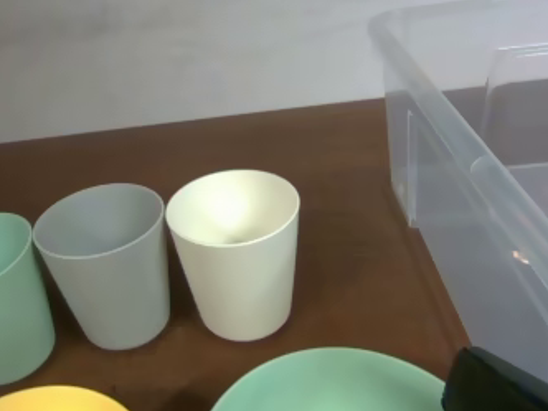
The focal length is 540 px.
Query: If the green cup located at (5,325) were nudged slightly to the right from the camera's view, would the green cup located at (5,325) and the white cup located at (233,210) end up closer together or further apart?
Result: closer together
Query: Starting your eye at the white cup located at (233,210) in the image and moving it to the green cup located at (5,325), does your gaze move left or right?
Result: left
